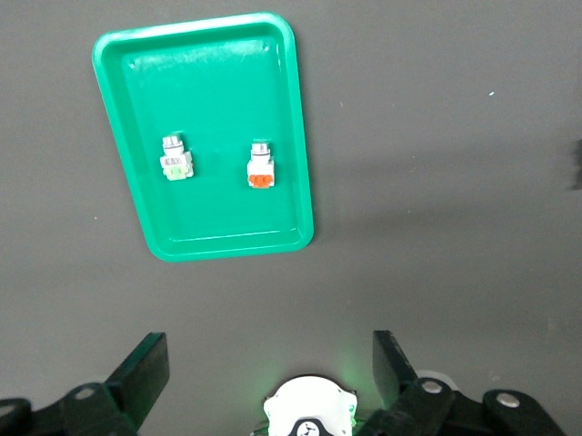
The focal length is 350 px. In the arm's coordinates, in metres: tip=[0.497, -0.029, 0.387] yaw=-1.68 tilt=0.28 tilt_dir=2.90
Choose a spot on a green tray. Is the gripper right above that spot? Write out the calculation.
Green tray: at (215, 81)
Where the gripper would land: (295, 173)
Error right in the image ≈ -0.110 m
Error up in the image ≈ 0.129 m
Image right, in the arm's axes = (cos(yaw), sin(yaw)) = (cos(-1.68), sin(-1.68)) = (-0.109, -0.994)
Image up, in the arm's axes = (-sin(yaw), cos(yaw)) = (0.994, -0.109)
Move = error right × image right + error up × image up = -0.110 × (-0.109, -0.994) + 0.129 × (0.994, -0.109) = (0.140, 0.095) m
Target = tip + move = (0.497, -0.029) + (0.140, 0.095) = (0.637, 0.066) m
Length of the move = √(0.140² + 0.095²) = 0.169 m
Lined up (within 0.02 m)? 0.169 ≥ 0.02, so no
